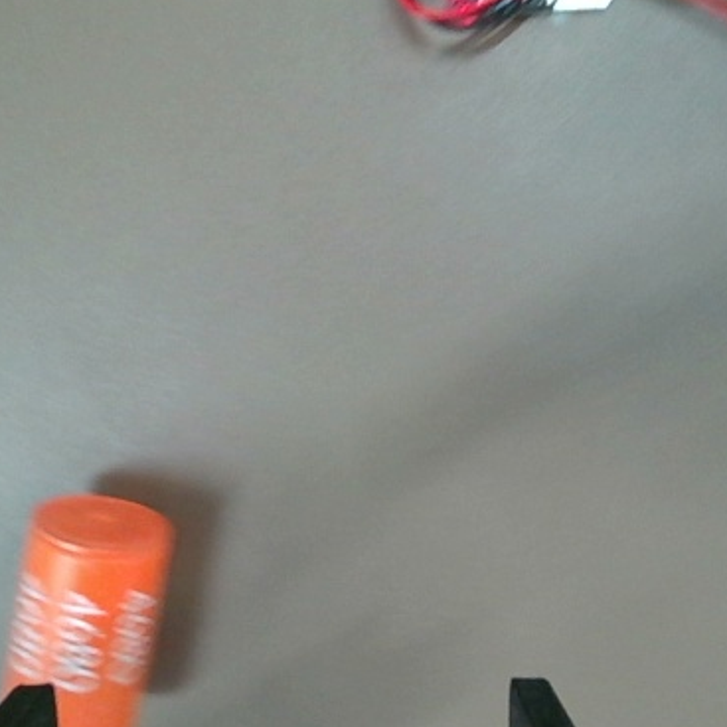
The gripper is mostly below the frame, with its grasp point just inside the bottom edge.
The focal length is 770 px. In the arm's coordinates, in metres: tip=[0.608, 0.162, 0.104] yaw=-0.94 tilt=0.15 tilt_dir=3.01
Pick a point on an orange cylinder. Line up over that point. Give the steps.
Orange cylinder: pixel (99, 550)
Spot straight below the gripper: (339, 522)
Offset right in the image ≈ -0.071 m
Offset up in the image ≈ 0.005 m (measured in the arm's xy plane; from this camera angle, the point appears below the landing spot)
Image right, in the arm's axes = (cos(yaw), sin(yaw)) = (cos(-0.94), sin(-0.94)) = (0.590, -0.808)
Image up, in the arm's axes = (-sin(yaw), cos(yaw)) = (0.808, 0.590)
Move = offset right * image right + offset up * image up = -0.071 * (0.590, -0.808) + 0.005 * (0.808, 0.590) = (-0.038, 0.060) m
Target = tip + move = (0.608, 0.162) + (-0.038, 0.060) = (0.570, 0.222) m
Distance to move = sqrt((-0.038)^2 + 0.060^2) = 0.071 m
Already lined up (within 0.02 m)? 0.071 >= 0.02, so no
